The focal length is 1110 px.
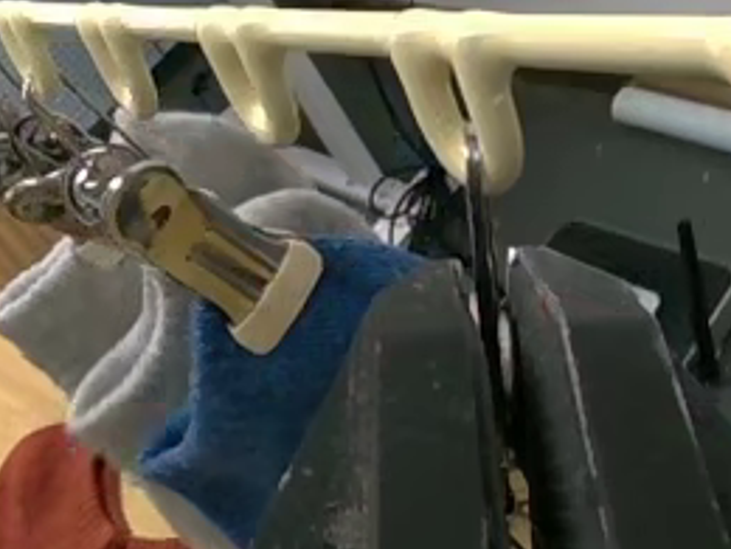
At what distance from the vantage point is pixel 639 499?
0.066m

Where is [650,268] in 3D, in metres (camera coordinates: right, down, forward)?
(0.289, -0.007, 1.110)

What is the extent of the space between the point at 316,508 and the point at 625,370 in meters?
0.024

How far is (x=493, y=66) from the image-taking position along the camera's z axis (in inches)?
4.08

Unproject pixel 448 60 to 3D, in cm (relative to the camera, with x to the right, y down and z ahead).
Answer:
(0.8, -2.1, 10.8)

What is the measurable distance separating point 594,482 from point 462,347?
15mm

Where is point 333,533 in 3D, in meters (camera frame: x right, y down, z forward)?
(-0.002, 0.015, 0.067)

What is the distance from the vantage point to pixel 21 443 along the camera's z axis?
0.494 meters

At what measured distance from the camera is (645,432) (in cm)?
7.1

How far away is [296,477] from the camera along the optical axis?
73 millimetres

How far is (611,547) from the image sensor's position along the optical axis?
64 millimetres

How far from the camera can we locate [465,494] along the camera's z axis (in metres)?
0.066

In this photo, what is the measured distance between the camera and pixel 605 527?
65mm

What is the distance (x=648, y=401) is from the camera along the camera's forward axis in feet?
0.243
